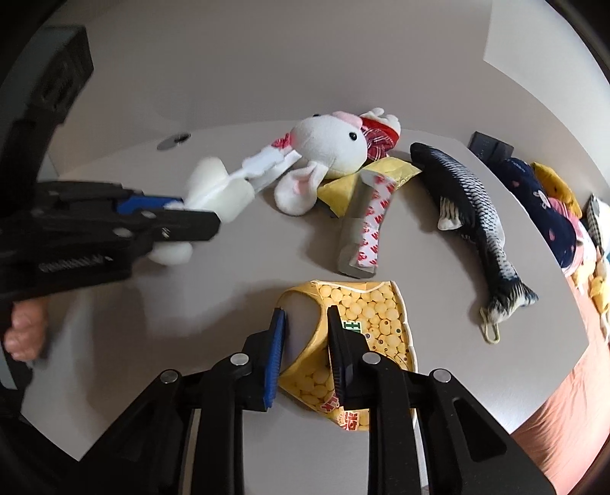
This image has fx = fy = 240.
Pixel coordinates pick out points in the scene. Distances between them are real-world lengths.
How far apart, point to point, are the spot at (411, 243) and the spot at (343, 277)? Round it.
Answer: 8 centimetres
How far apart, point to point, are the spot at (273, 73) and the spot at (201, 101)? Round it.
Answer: 13 centimetres
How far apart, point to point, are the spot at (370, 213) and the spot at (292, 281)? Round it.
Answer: 8 centimetres
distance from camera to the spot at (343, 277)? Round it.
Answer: 18 centimetres
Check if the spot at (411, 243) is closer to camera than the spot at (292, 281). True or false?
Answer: false
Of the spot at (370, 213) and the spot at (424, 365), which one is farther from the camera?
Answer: the spot at (370, 213)
